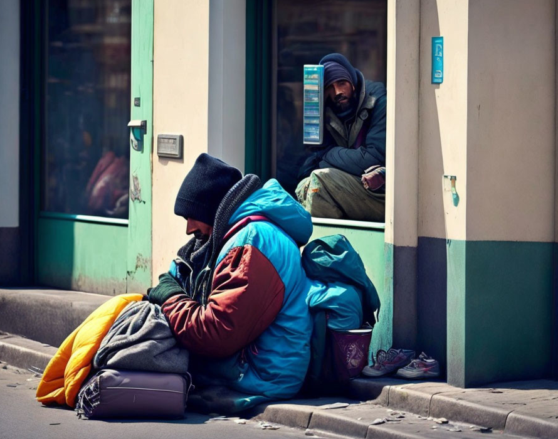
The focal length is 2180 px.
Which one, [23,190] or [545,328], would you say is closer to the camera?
[545,328]

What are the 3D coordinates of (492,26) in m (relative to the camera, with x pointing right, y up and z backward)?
(1.20, 1.08, -12.20)

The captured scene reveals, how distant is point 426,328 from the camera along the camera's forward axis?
13.1 metres

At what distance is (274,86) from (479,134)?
436cm

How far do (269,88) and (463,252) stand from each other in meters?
4.54

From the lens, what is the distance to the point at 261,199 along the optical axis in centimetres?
1280

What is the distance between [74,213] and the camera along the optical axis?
19781 mm

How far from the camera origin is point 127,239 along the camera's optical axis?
17906 millimetres

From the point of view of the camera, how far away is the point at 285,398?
1237cm

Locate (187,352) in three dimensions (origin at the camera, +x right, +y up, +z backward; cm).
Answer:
(-51, -75, -1226)

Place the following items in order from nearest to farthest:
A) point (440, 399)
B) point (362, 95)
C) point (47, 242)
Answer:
point (440, 399) → point (362, 95) → point (47, 242)

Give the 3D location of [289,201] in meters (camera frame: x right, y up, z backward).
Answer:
(0.06, 0.11, -12.91)

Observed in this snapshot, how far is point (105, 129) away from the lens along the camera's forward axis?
19093mm

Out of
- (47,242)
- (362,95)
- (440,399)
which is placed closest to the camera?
(440,399)

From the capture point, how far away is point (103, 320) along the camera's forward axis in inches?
499

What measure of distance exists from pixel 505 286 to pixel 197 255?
1.86m

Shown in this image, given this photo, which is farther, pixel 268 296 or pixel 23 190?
pixel 23 190

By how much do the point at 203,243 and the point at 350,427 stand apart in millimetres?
2184

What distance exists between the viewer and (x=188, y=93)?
16187 millimetres

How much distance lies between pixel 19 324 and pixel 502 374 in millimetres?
6390

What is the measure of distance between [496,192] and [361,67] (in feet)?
9.78

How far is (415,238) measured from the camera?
42.9 feet

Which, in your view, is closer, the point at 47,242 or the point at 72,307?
the point at 72,307
